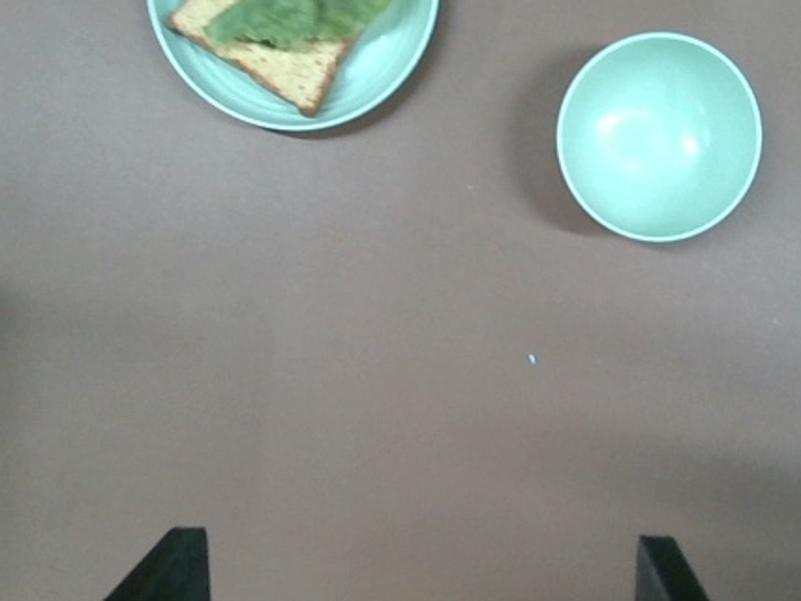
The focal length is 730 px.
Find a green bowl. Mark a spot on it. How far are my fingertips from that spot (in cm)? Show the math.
Where the fingertips would meet: pixel (423, 574), depth ≈ 16.4 cm
Green bowl: pixel (661, 130), depth ≈ 51.6 cm
Forward = object depth - fingertip depth = 51.6 - 16.4 = 35.2 cm
Right of the fingertips ≈ 14.7 cm
Down from the fingertips ≈ -18.2 cm
Distance = sqrt(forward^2 + right^2 + down^2) = sqrt(35.2^2 + 14.7^2 + (-18.2)^2) = 42.3 cm
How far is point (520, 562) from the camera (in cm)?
55.5
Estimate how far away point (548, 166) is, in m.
0.530
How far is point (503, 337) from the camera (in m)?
0.540
